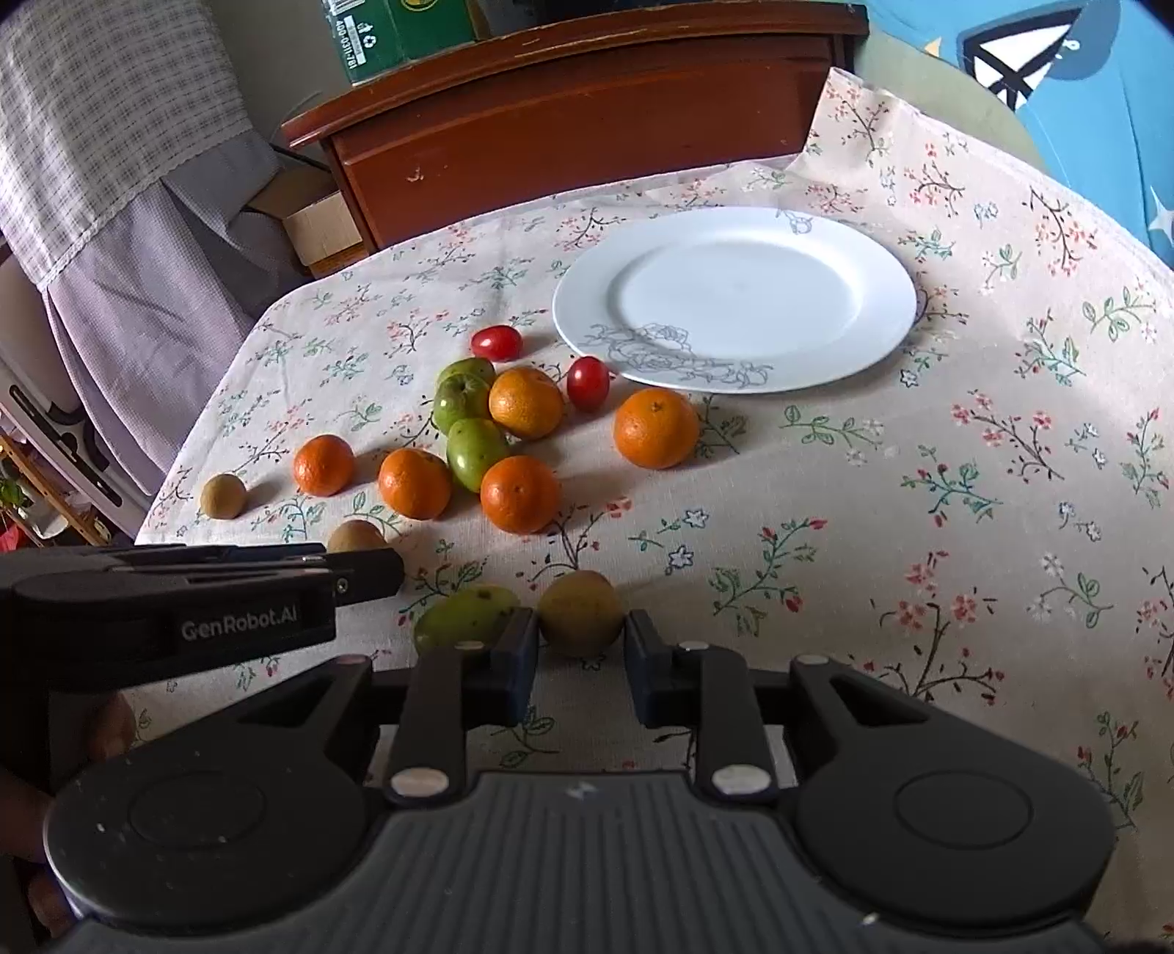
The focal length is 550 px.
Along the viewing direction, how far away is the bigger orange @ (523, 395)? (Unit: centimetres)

Around 23.4 cm

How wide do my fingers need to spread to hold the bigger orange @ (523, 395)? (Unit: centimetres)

Around 3.5 cm

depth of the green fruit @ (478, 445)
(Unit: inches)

Around 8.8 in

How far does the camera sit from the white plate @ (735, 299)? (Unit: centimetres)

Around 28.4 cm

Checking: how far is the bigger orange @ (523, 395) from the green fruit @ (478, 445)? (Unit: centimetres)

Around 3.1 cm

